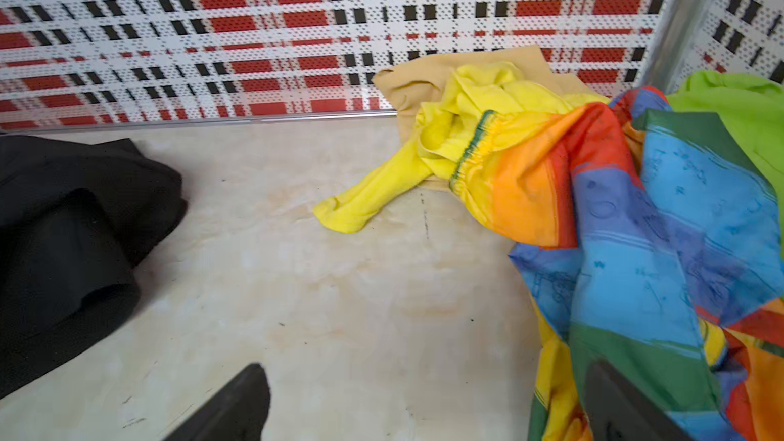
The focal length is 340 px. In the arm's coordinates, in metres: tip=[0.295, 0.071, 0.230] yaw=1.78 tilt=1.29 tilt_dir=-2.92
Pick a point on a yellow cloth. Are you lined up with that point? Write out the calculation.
Yellow cloth: pixel (480, 87)
Where the gripper would land if lowered straight down: below the image
Gap right in the image ≈ 0.056 m
Gap up in the image ≈ 0.304 m
Image right, in the arm's axes = (cos(yaw), sin(yaw)) = (cos(1.78), sin(1.78)) = (-0.208, 0.978)
Image up, in the arm's axes = (-sin(yaw), cos(yaw)) = (-0.978, -0.208)
Move = gap right * image right + gap up * image up = 0.056 * (-0.208, 0.978) + 0.304 * (-0.978, -0.208) = (-0.309, -0.008) m
Target = tip + move = (0.295, 0.071) + (-0.309, -0.008) = (-0.014, 0.063) m
Distance to move = sqrt((-0.309)^2 + (-0.008)^2) = 0.309 m
Lined up (within 0.02 m)? 0.309 >= 0.02, so no
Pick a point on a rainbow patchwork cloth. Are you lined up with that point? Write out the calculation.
Rainbow patchwork cloth: pixel (632, 199)
Where the gripper would land if lowered straight down: below the image
Gap right in the image ≈ 0.138 m
Gap up in the image ≈ 0.130 m
Image right, in the arm's axes = (cos(yaw), sin(yaw)) = (cos(1.78), sin(1.78)) = (-0.208, 0.978)
Image up, in the arm's axes = (-sin(yaw), cos(yaw)) = (-0.978, -0.208)
Move = gap right * image right + gap up * image up = 0.138 * (-0.208, 0.978) + 0.130 * (-0.978, -0.208) = (-0.156, 0.108) m
Target = tip + move = (0.295, 0.071) + (-0.156, 0.108) = (0.139, 0.179) m
Distance to move = sqrt((-0.156)^2 + 0.108^2) = 0.190 m
Lined up (within 0.02 m)? 0.190 >= 0.02, so no
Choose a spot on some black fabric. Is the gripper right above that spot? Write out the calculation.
Black fabric: pixel (55, 214)
Where the gripper would land if lowered straight down: below the image
Gap right in the image ≈ -0.361 m
Gap up in the image ≈ 0.195 m
Image right, in the arm's axes = (cos(yaw), sin(yaw)) = (cos(1.78), sin(1.78)) = (-0.208, 0.978)
Image up, in the arm's axes = (-sin(yaw), cos(yaw)) = (-0.978, -0.208)
Move = gap right * image right + gap up * image up = -0.361 * (-0.208, 0.978) + 0.195 * (-0.978, -0.208) = (-0.116, -0.394) m
Target = tip + move = (0.295, 0.071) + (-0.116, -0.394) = (0.179, -0.323) m
Distance to move = sqrt((-0.116)^2 + (-0.394)^2) = 0.411 m
Lined up (within 0.02 m)? 0.411 >= 0.02, so no
